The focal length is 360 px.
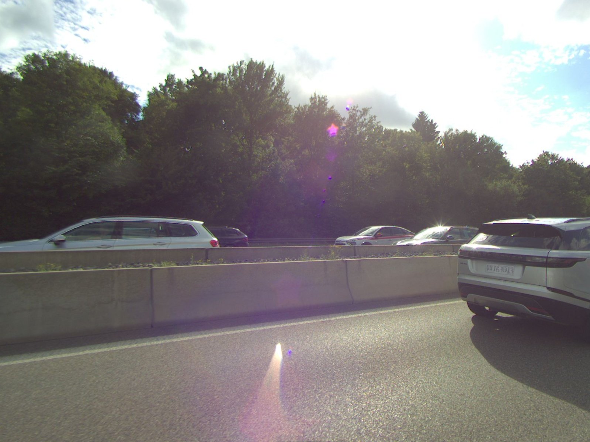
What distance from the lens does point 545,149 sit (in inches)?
2539

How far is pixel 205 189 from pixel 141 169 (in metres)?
5.61

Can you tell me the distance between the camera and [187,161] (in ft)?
109

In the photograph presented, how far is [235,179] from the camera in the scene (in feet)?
136

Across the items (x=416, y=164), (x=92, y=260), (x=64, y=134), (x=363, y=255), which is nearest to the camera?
(x=92, y=260)

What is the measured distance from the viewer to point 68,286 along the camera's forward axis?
500 centimetres

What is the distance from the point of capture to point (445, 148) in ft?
167

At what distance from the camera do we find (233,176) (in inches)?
1435

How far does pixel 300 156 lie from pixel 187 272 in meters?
36.0

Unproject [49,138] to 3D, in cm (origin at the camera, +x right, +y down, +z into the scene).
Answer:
(-1924, -624, 2977)

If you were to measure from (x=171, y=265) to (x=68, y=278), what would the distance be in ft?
4.26

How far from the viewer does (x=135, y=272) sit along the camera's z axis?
17.8ft

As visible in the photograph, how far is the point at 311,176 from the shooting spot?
41.0 meters

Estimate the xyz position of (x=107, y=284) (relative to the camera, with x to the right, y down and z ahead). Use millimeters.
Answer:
(-2603, 856, 5208)

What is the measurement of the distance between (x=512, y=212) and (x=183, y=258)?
60.8m

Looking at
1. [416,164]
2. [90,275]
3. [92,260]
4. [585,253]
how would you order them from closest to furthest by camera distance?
[585,253] < [90,275] < [92,260] < [416,164]

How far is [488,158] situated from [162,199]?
45185 mm

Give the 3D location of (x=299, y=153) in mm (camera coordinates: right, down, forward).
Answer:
(544, -7821, 43654)

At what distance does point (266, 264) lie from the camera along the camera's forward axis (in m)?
6.34

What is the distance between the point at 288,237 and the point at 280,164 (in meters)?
16.9

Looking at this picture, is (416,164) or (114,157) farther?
(416,164)

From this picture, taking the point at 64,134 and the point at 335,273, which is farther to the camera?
the point at 64,134

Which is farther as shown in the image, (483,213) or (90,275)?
(483,213)
